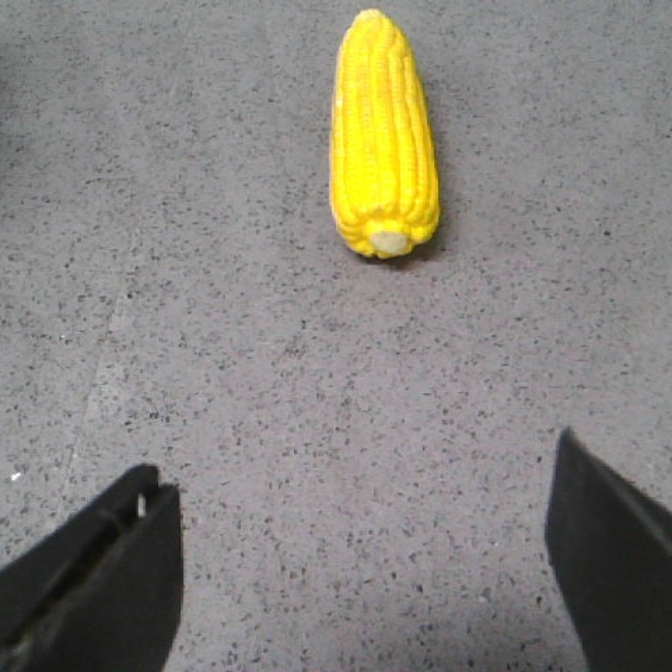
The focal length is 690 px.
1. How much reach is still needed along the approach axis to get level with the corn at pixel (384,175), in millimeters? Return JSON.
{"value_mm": 215}
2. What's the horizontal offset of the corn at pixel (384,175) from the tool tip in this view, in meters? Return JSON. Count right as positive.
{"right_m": 0.012}
